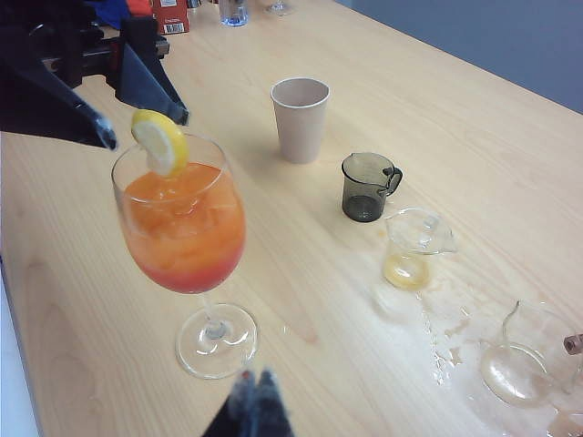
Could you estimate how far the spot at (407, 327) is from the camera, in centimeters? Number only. 38.7
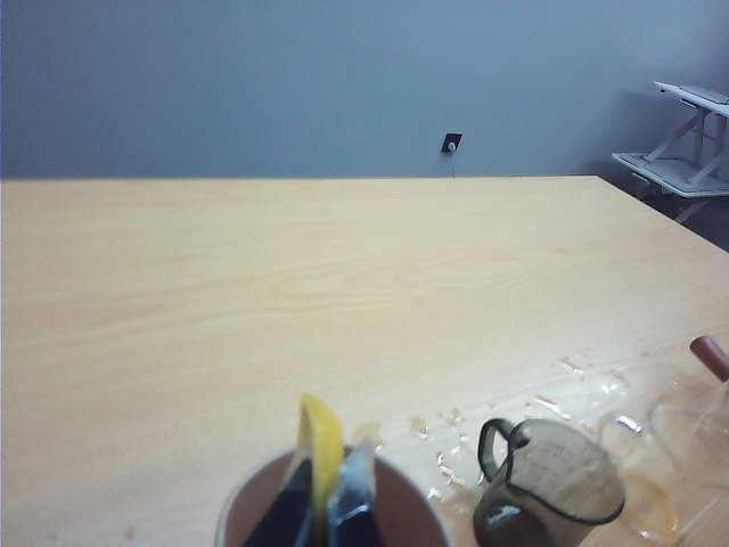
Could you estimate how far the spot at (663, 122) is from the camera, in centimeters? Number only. 287.5
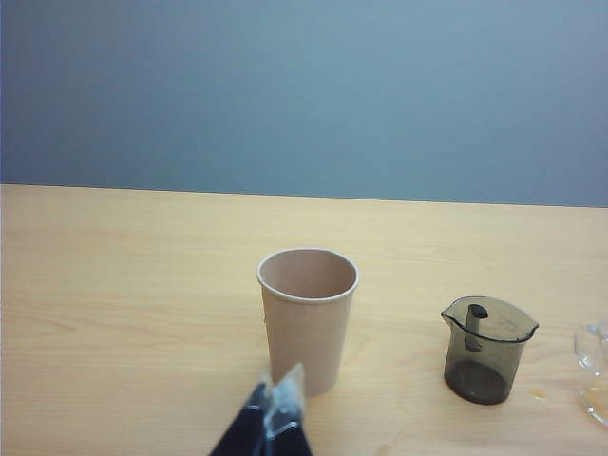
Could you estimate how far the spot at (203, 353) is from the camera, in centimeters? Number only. 36.3
